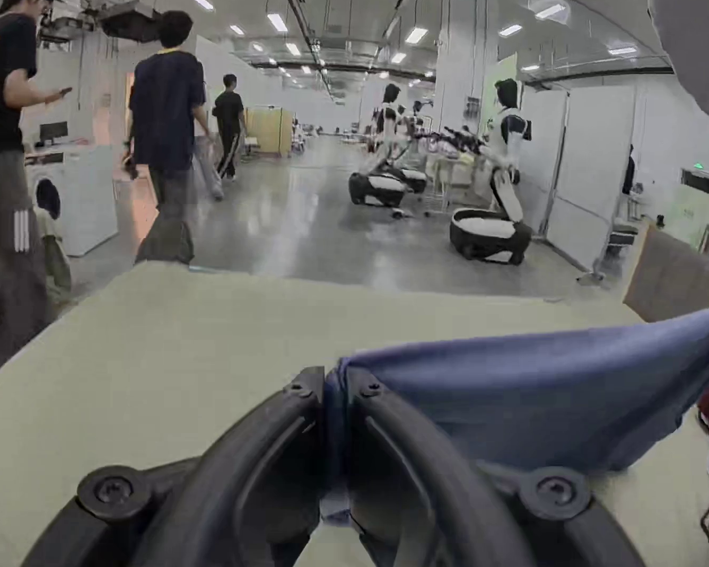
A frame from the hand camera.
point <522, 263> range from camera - 2.49 m
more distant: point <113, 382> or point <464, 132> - Point <464, 132>
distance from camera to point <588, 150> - 2.19 m
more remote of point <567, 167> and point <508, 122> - Point <567, 167>
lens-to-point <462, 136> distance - 1.96 m
